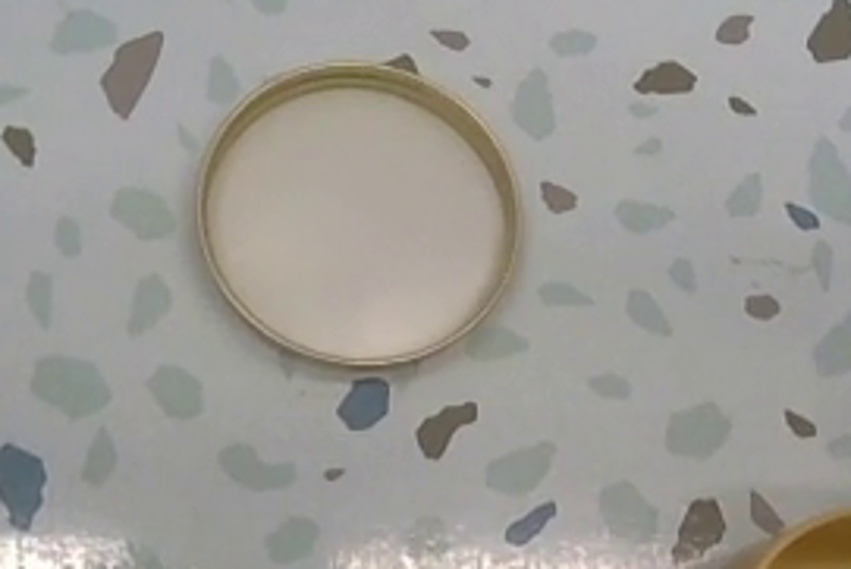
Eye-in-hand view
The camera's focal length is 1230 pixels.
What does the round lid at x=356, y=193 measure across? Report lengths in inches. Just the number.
3.4
